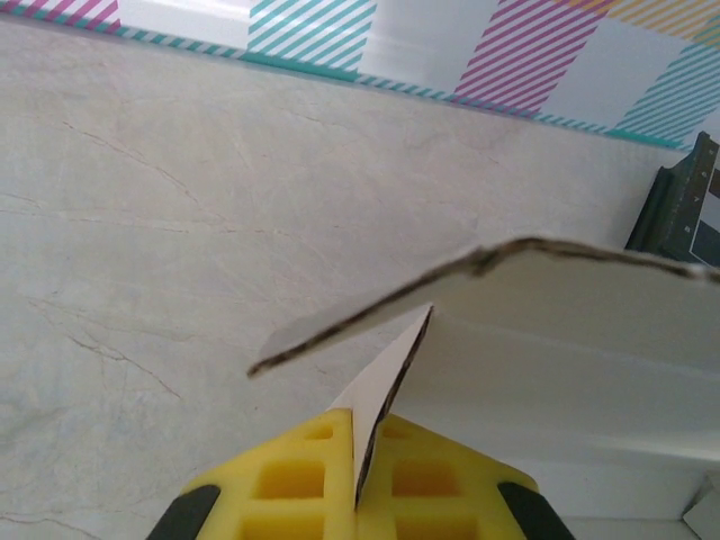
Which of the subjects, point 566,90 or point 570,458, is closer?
point 570,458

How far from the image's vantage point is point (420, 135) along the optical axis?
1.050 feet

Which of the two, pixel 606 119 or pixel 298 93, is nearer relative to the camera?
pixel 298 93

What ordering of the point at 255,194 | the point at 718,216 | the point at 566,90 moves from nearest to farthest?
the point at 255,194
the point at 718,216
the point at 566,90

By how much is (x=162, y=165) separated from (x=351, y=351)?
0.474 feet

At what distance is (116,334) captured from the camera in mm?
185

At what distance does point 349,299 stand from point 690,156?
0.998 feet

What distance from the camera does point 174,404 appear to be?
0.177 meters

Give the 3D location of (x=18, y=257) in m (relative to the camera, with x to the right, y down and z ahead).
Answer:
(-0.147, -0.006, 0.192)

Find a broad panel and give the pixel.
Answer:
(563, 339)

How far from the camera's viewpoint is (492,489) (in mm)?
61

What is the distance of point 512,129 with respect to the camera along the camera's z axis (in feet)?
1.177

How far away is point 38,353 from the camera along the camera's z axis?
6.82 inches

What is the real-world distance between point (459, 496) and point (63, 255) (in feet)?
0.666

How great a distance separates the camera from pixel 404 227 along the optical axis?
265 mm

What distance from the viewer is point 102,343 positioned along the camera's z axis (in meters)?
0.182

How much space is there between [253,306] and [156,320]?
4.3 centimetres

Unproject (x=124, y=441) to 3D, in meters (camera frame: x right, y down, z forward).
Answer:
(-0.086, 0.064, 0.165)
